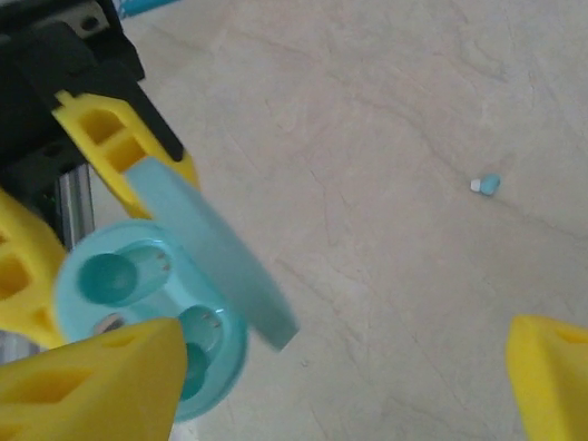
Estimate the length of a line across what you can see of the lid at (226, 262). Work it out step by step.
Real size ≈ 5.6 cm
Edges: (140, 162), (291, 337)
Size in the image = sqrt((291 - 140)^2 + (337 - 162)^2) = 231 px
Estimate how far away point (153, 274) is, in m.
0.129
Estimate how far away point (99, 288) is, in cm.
12.4
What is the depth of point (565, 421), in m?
0.071
